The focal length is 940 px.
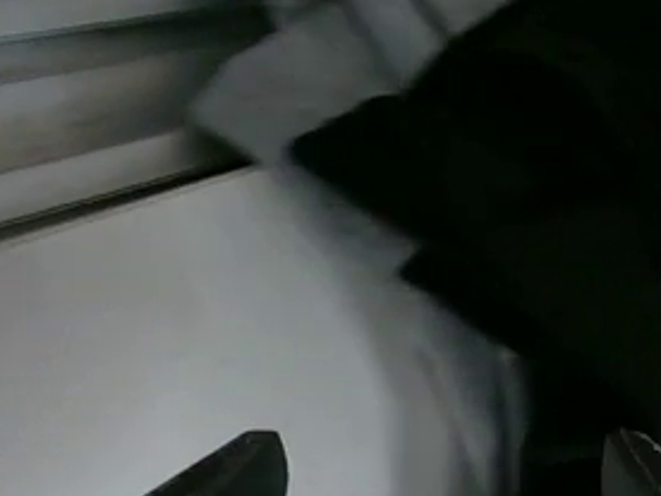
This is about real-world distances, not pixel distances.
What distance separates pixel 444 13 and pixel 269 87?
0.05m

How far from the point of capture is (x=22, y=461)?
0.18 meters

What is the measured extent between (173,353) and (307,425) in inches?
1.54

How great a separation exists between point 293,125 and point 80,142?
0.156 feet

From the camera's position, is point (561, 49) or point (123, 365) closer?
point (123, 365)

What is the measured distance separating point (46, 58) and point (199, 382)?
0.238 feet

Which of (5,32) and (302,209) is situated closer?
(5,32)

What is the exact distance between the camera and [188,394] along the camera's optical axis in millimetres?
205

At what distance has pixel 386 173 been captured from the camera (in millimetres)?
194

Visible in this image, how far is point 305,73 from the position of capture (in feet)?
0.74

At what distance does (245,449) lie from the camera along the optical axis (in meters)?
0.14

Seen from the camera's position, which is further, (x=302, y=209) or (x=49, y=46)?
(x=302, y=209)

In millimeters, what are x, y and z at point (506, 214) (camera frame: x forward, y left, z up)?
(192, -37, 7)

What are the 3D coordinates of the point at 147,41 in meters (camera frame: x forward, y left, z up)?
(0.217, 0.039, 0.044)

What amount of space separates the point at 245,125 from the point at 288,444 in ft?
0.24

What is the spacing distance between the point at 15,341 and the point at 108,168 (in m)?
0.04

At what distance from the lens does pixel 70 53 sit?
8.11 inches

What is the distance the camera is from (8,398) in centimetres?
18.2

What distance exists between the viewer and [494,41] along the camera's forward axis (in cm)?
22.2

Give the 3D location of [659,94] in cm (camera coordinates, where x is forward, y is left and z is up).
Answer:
(22.1, -7.9, 3.7)

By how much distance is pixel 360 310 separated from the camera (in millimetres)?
235
